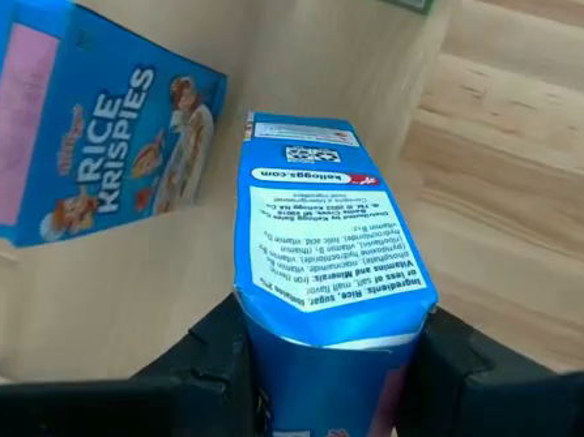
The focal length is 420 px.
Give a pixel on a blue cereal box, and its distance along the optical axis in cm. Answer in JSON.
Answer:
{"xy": [333, 238], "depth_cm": 8.9}

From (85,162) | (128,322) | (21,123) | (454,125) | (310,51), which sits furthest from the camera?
(454,125)

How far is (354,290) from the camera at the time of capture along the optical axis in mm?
76

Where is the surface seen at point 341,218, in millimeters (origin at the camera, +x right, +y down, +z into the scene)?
(11, 0, 96)

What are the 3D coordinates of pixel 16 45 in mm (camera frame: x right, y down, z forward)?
(-71, -45, 107)

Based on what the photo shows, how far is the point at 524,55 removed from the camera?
0.334 metres

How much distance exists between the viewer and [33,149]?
11.5 centimetres

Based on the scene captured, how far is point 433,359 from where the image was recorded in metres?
0.068

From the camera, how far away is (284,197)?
10.1 cm

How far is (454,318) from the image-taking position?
0.080 metres

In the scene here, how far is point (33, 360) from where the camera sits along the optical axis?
270 mm

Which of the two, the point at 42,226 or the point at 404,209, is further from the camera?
the point at 404,209

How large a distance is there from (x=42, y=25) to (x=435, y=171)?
0.310 meters

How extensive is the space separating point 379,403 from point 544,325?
0.347 metres

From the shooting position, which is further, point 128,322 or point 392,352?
point 128,322

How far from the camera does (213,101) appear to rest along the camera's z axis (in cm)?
21.6

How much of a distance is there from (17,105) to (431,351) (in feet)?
0.384

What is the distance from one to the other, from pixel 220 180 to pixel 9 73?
13.2 centimetres
